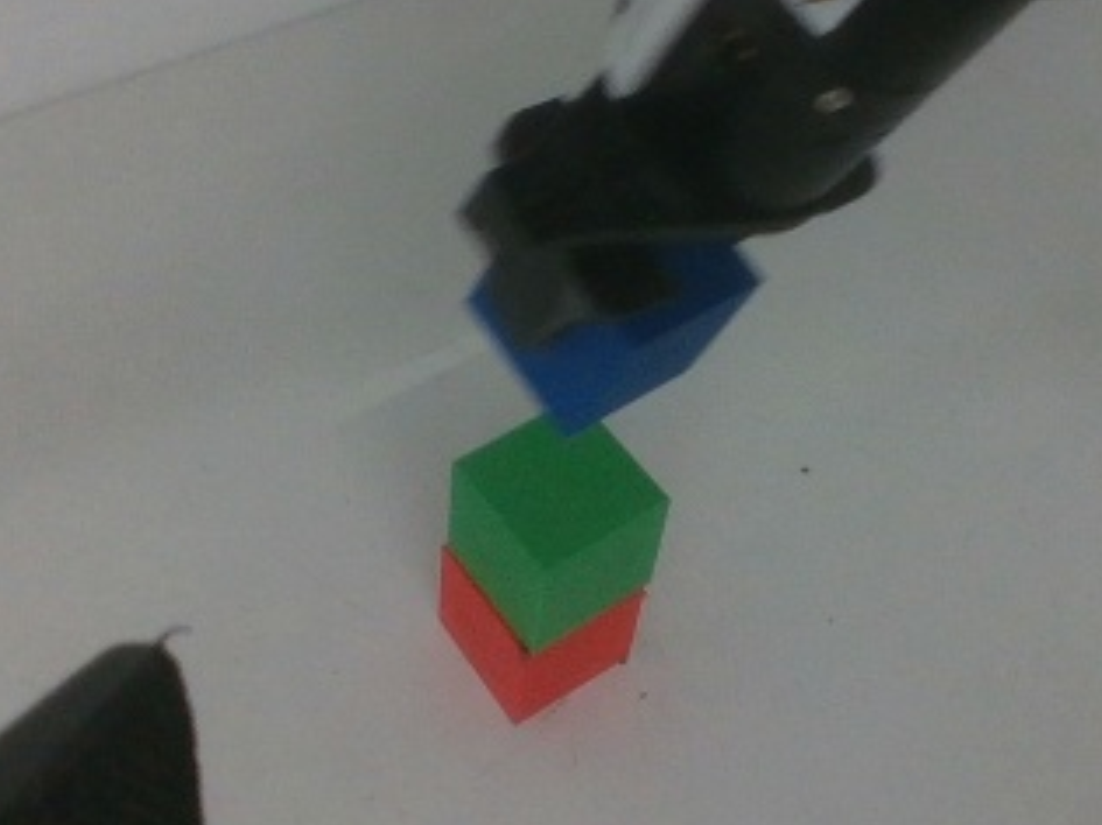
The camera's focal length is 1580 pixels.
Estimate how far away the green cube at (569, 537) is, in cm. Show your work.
Real size ≈ 6.5 cm
Edges: (504, 435), (611, 603)
Size in pixels = √((611 − 504)² + (603 − 435)²) = 199 px
Distance from the camera = focal length × real size / size in pixels = 1580 × 6.5 / 199 = 51.6 cm
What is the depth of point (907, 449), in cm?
64.3
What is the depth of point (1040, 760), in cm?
56.1
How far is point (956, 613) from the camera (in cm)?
59.6
